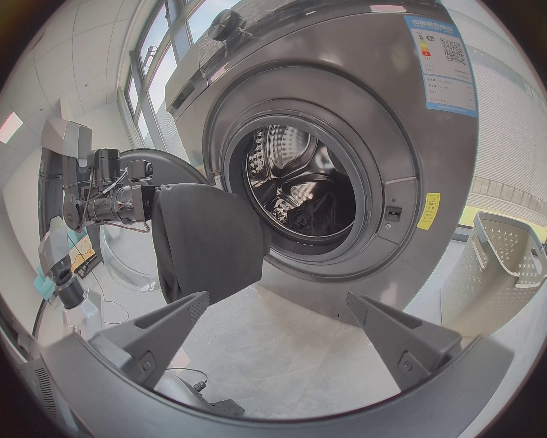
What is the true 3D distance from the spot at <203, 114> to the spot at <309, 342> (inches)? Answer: Estimated: 27.8 in.
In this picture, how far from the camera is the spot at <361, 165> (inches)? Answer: The camera is 6.5 in from the spot at <361, 165>.
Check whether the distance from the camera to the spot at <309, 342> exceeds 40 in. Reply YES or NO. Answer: NO.
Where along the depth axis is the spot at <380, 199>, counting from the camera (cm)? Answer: The depth is 17.4 cm.
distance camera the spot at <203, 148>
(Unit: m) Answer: Around 0.314 m.
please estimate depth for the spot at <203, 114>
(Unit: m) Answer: Roughly 0.248 m from the viewpoint.
